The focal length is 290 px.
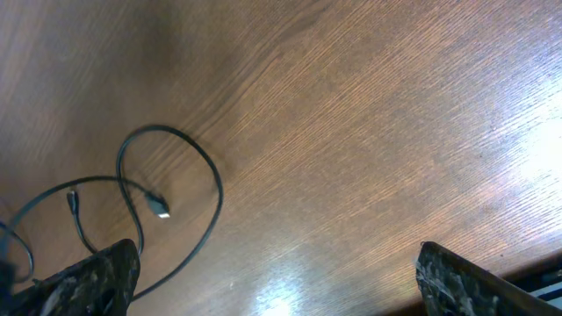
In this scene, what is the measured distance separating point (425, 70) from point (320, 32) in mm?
103

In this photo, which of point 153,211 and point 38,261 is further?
point 38,261

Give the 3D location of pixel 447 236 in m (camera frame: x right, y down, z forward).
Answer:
(0.172, 0.081, 0.288)

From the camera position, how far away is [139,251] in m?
0.45

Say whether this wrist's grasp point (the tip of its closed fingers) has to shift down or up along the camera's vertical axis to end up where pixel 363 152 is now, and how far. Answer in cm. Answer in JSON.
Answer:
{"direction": "up", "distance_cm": 3.9}

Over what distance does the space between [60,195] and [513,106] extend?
24.92 inches

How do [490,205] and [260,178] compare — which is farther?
[260,178]

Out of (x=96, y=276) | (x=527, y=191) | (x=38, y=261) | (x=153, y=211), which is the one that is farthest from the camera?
(x=38, y=261)

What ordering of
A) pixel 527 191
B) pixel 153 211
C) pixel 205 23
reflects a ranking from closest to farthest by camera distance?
pixel 527 191 → pixel 205 23 → pixel 153 211

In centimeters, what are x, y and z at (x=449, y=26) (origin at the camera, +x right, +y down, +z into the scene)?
(14.5, -11.0, 24.0)

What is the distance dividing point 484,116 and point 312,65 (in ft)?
0.53

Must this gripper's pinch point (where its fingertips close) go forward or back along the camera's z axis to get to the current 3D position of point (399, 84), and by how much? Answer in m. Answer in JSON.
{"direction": "forward", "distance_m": 0.169}

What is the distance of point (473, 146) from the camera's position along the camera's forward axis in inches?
10.14

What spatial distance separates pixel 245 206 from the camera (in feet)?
1.18

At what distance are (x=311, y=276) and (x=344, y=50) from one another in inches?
10.47

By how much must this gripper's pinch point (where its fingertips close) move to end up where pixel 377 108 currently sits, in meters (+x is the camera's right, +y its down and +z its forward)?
(0.096, -0.082, 0.182)

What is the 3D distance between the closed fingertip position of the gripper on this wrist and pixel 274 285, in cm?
31.7

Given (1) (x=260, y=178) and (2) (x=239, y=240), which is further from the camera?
(2) (x=239, y=240)

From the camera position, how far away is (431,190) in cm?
28.0

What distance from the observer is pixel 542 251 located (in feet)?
0.86

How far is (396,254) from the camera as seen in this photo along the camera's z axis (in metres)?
0.31

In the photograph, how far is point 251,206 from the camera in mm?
357

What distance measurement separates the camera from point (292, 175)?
12.82 inches

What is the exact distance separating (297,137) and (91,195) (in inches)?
14.23

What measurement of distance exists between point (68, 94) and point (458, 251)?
54.0cm

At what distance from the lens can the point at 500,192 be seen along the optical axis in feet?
0.85

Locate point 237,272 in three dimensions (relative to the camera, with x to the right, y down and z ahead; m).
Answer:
(-0.057, 0.161, 0.396)
